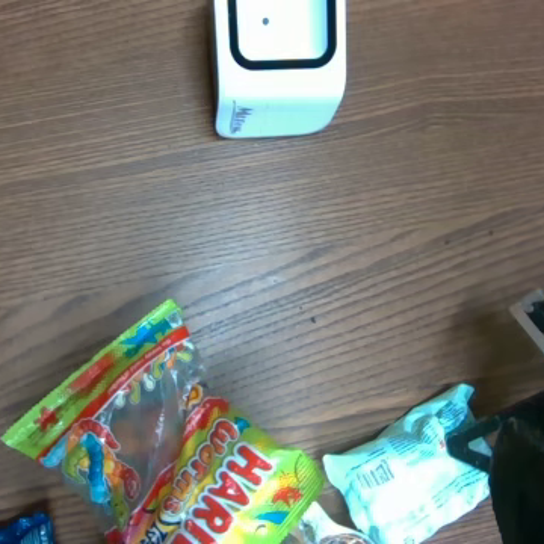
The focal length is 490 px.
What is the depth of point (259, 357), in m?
0.362
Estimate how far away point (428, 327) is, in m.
0.380
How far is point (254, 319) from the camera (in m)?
0.365
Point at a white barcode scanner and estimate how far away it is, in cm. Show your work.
Position in the image: (280, 37)
Endpoints: (215, 69), (345, 69)
Size in the image = 345 - 215 = 130 px
Physical size ≈ 8.8 cm
Distance from the camera = focal length · physical size / size in the image = 490 · 8.8 / 130 = 33.2 cm
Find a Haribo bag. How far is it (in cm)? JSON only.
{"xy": [186, 478], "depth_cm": 29.4}
